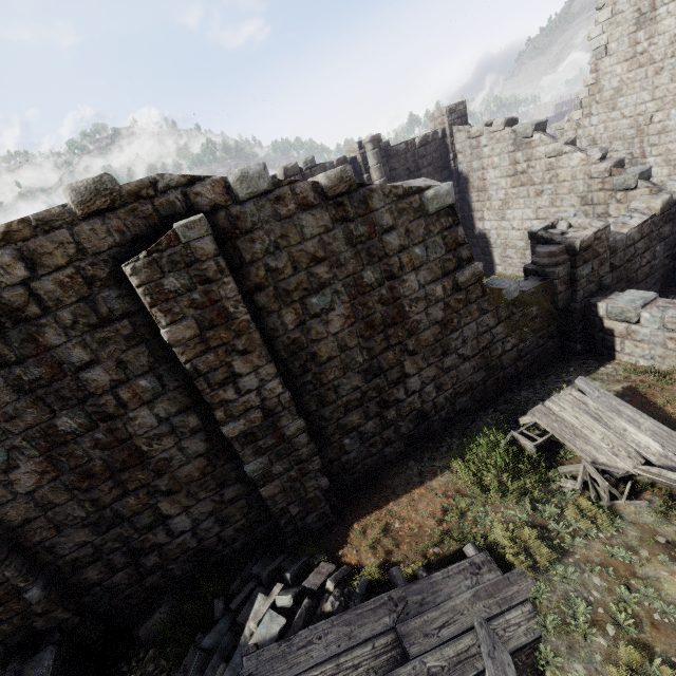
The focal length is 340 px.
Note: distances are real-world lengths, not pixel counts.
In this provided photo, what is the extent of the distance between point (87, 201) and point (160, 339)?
7.09ft

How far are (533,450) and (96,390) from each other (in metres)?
8.18

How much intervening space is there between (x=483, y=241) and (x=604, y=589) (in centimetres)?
1618

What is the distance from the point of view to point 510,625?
15.7ft

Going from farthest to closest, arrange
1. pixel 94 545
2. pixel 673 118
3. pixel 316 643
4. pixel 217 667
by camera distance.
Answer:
pixel 673 118 → pixel 94 545 → pixel 217 667 → pixel 316 643

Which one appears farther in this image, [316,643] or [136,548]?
[136,548]

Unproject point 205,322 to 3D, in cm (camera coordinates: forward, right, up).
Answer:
(536, -210, 24)

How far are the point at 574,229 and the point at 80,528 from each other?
517 inches

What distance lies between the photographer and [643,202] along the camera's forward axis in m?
10.2

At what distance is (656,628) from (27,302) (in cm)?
952

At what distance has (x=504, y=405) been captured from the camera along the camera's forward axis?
9.12 metres

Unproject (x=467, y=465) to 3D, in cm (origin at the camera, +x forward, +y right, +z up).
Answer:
(740, 283, -279)

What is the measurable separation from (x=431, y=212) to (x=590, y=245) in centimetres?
500

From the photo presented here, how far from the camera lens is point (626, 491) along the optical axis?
19.0 feet

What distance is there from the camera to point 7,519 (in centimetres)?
540

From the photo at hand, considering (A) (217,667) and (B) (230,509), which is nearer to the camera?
(A) (217,667)

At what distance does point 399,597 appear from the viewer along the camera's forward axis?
490 cm

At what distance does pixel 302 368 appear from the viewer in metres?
6.73

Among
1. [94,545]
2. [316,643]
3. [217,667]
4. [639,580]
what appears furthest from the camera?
[94,545]

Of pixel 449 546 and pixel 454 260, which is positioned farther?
pixel 454 260

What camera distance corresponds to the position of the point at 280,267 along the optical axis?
6004 millimetres

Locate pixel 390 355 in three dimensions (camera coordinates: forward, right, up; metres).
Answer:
(7.54, 1.17, -0.39)

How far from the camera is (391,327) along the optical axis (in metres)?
7.35
